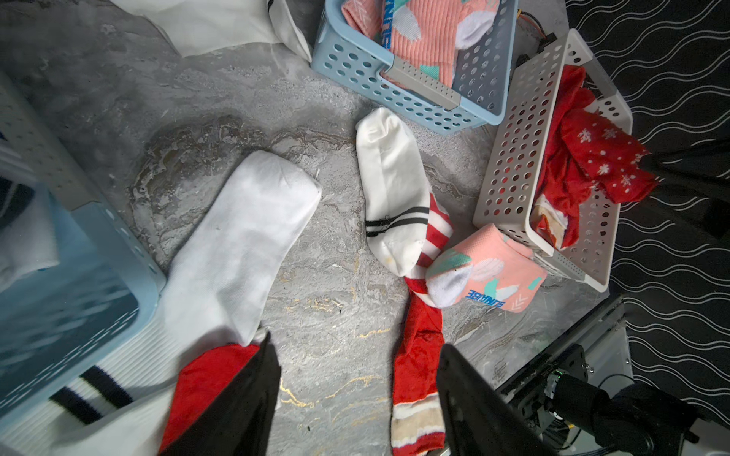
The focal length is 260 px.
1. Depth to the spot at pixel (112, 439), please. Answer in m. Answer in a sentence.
I'd say 0.191m.
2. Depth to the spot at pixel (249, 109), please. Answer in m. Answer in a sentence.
I'd say 0.245m.
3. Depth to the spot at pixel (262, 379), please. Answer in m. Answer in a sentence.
I'd say 0.082m.
